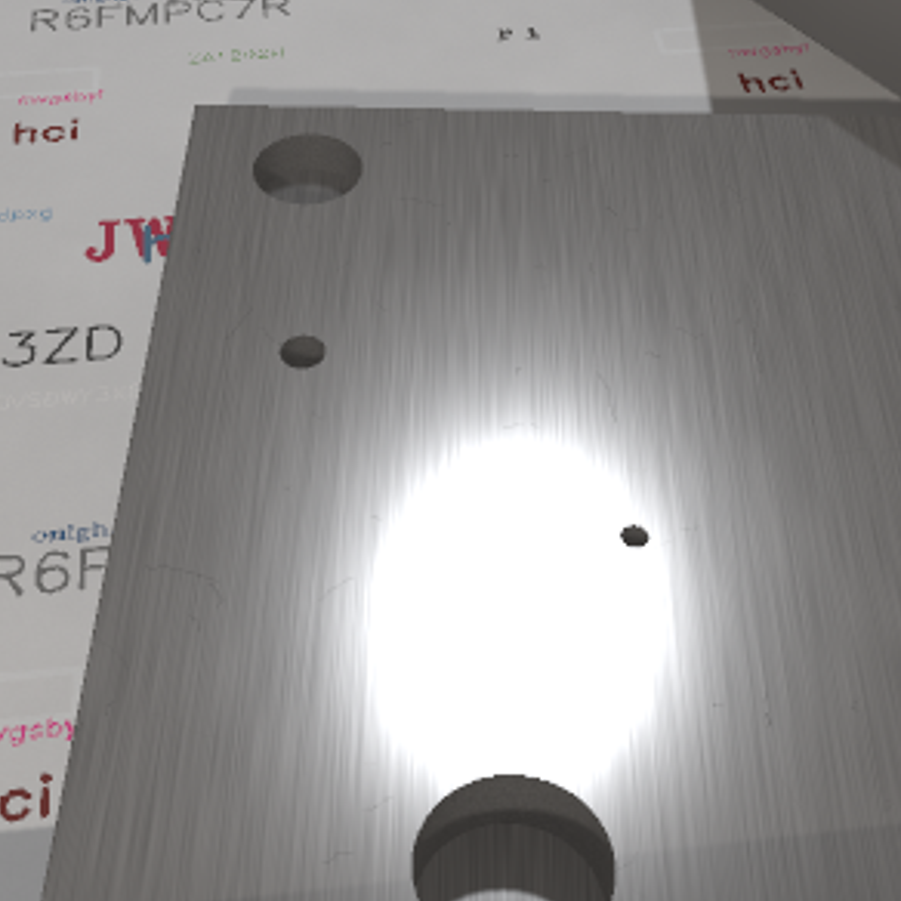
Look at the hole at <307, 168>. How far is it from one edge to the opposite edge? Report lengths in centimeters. 2.2
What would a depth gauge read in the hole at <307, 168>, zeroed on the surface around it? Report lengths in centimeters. 0.9
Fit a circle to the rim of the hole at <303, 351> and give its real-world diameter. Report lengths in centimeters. 0.8
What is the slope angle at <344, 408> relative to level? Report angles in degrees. 0
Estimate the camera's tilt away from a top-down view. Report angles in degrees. 41
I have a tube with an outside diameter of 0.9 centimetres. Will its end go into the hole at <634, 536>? No.
